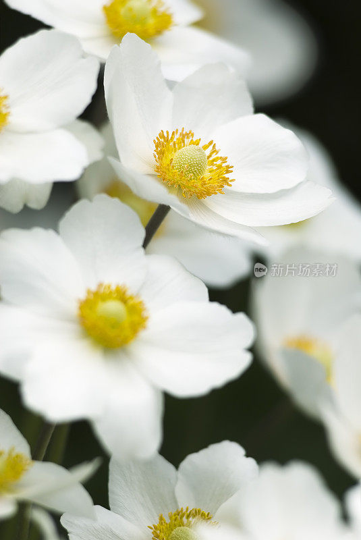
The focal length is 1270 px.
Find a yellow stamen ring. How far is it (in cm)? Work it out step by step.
Position in the image: (190, 165)
Opposite edges: (154, 141), (229, 185)
Apparent span = √((229 - 154)² + (185 - 141)²) = 87 px
True span ≈ 1.8 cm
Distance from the camera = focal length × true span / apparent span = 1270 × 1.8 / 87 = 26.3 cm
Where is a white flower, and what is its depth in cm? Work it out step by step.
Position in the image: (204, 146)
Opposite edges: (104, 77), (309, 217)
Apparent span = √((309 - 104)² + (217 - 77)²) = 248 px
True span ≈ 5.3 cm
Distance from the camera = focal length × true span / apparent span = 1270 × 5.3 / 248 = 27.1 cm
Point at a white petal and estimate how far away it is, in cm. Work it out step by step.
Position in the image: (136, 101)
Opposite edges: (131, 34), (143, 173)
Apparent span = √((143 - 131)² + (173 - 34)²) = 140 px
True span ≈ 2.9 cm
Distance from the camera = focal length × true span / apparent span = 1270 × 2.9 / 140 = 26.3 cm
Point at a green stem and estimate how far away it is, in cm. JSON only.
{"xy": [155, 223], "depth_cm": 25.8}
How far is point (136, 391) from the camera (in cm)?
23.0
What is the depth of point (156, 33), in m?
0.304
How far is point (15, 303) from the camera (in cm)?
23.4
